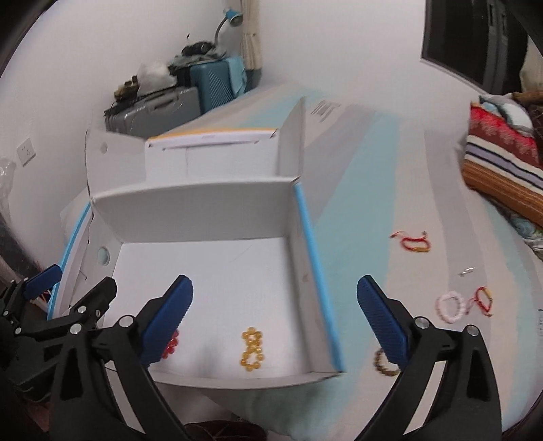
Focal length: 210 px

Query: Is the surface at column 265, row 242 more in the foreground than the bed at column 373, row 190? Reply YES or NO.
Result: YES
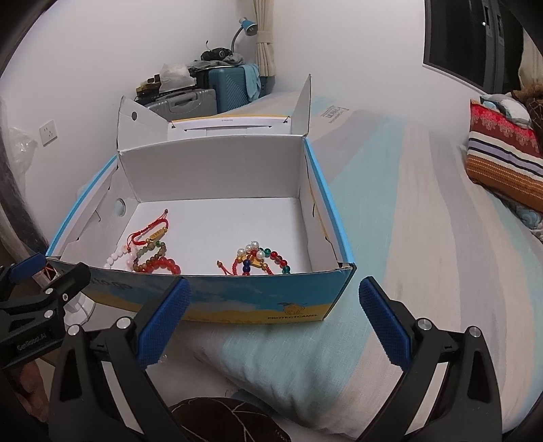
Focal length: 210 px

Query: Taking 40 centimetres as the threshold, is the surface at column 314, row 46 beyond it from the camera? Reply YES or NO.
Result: YES
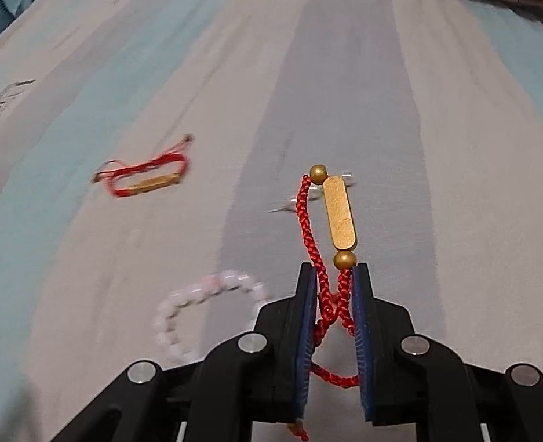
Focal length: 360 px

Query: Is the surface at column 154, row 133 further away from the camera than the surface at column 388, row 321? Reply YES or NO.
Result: YES
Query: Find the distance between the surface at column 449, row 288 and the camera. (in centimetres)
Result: 20.4 centimetres from the camera.
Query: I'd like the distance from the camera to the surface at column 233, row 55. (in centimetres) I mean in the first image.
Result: Depth: 96.4 centimetres.
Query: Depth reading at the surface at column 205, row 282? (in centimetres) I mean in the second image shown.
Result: The depth is 14.0 centimetres.
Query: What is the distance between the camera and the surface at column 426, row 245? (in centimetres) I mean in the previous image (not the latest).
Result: It's about 29.5 centimetres away.
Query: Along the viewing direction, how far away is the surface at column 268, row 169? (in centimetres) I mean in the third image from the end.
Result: I'd estimate 48.3 centimetres.
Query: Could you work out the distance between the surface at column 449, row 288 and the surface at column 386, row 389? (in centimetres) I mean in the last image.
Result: It comes to 16.4 centimetres.
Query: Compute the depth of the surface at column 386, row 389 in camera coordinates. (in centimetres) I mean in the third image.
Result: That's 6.7 centimetres.
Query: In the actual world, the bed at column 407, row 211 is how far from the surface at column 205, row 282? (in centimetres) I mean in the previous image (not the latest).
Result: Roughly 39.6 centimetres in a straight line.
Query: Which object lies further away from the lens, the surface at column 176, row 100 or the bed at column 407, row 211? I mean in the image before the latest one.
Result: My answer is the surface at column 176, row 100.
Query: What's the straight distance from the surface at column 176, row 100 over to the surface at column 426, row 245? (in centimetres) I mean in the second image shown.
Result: Estimated: 104.8 centimetres.
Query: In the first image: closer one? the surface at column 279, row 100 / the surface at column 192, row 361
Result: The surface at column 192, row 361 is closer to the camera.
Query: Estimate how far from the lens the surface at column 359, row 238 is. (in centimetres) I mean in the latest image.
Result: That's 23.7 centimetres.
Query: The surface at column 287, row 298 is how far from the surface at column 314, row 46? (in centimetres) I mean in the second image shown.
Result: Looks like 142.2 centimetres.
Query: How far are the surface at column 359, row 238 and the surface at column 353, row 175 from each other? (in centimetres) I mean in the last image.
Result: About 5.8 centimetres.
